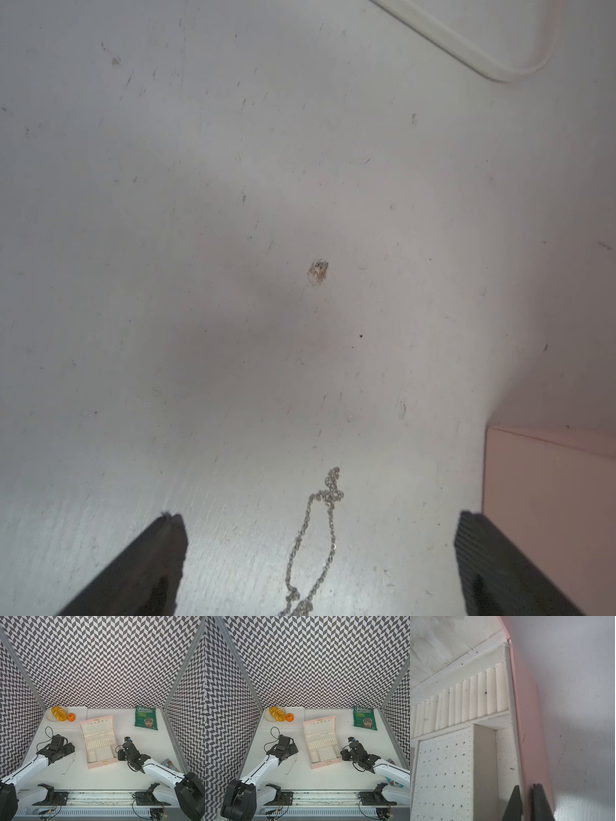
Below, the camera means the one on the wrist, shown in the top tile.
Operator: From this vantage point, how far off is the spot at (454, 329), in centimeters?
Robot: 19.0 centimetres
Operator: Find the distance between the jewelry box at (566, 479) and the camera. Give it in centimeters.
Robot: 15.8 centimetres
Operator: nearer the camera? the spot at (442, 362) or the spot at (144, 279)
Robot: the spot at (144, 279)
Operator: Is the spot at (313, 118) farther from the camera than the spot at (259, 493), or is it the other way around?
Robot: the spot at (313, 118)
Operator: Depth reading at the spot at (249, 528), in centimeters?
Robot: 14.7 centimetres
